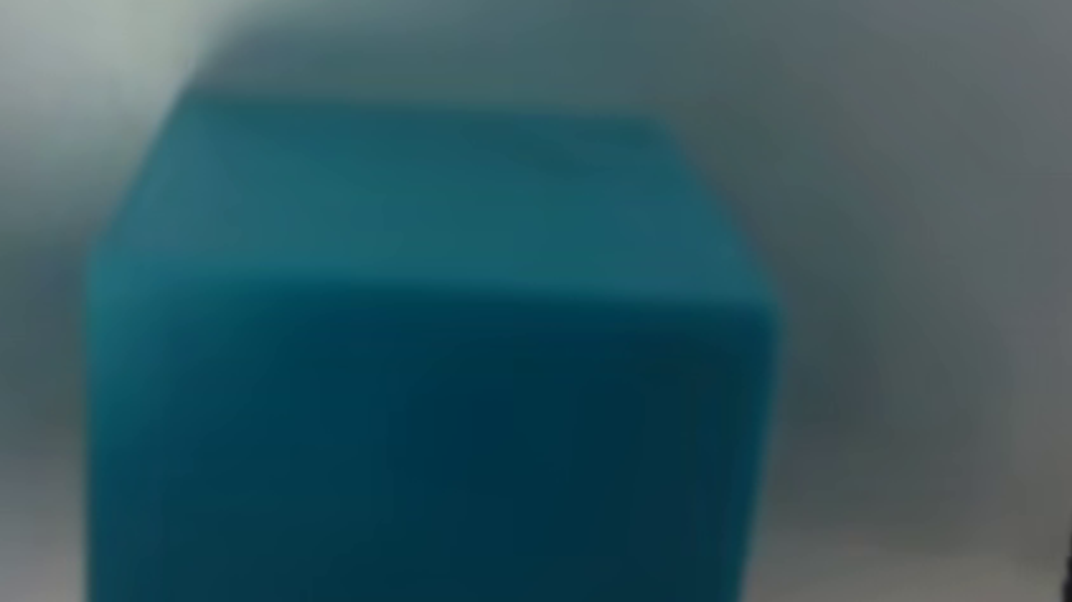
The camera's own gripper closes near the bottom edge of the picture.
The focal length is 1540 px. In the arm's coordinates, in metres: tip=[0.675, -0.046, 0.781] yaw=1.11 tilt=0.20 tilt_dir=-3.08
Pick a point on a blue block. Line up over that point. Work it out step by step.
Blue block: at (433, 367)
Where the gripper would land: (387, 577)
Error right in the picture ≈ 0.004 m
Error up in the picture ≈ 0.024 m
Picture right, in the arm's axes = (cos(yaw), sin(yaw)) = (cos(1.11), sin(1.11)) = (0.445, 0.896)
Picture up, in the arm's axes = (-sin(yaw), cos(yaw)) = (-0.896, 0.445)
Move = error right × picture right + error up × picture up = 0.004 × (0.445, 0.896) + 0.024 × (-0.896, 0.445) = (-0.020, 0.014) m
Target = tip + move = (0.675, -0.046) + (-0.020, 0.014) = (0.655, -0.032) m
Length of the move = √((-0.020)² + 0.014²) = 0.024 m
Lined up already (within 0.02 m)? 0.024 ≥ 0.02, so no
